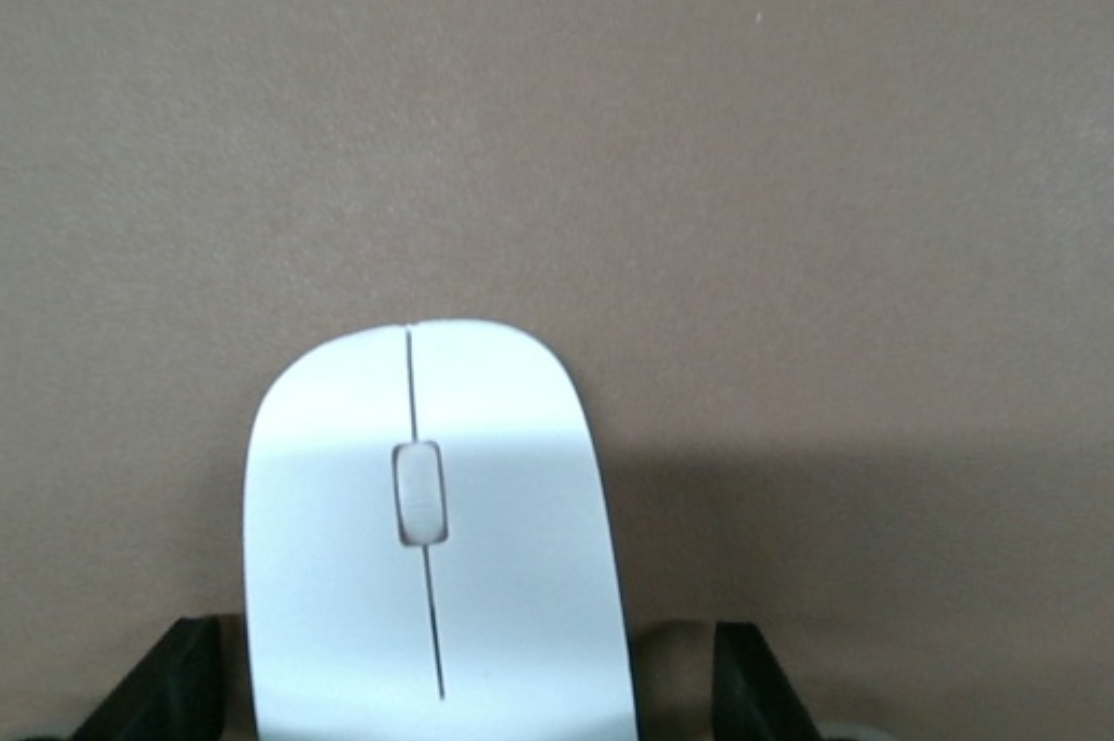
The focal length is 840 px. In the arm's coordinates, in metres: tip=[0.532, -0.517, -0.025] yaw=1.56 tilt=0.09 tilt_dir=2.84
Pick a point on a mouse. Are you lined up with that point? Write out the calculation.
Mouse: at (440, 655)
Where the gripper would land: (469, 641)
Error right in the picture ≈ -0.002 m
Error up in the picture ≈ 0.011 m
Picture right, in the arm's axes = (cos(yaw), sin(yaw)) = (cos(1.56), sin(1.56)) = (0.011, 1.000)
Picture up, in the arm's axes = (-sin(yaw), cos(yaw)) = (-1.000, 0.011)
Move = error right · picture right + error up · picture up = -0.002 · (0.011, 1.000) + 0.011 · (-1.000, 0.011) = (-0.011, -0.002) m
New position = tip + move = (0.532, -0.517) + (-0.011, -0.002) = (0.521, -0.519) m
Length of the move = √((-0.011)² + (-0.002)²) = 0.011 m
Lined up (within 0.02 m)? 0.011 < 0.02, so yes
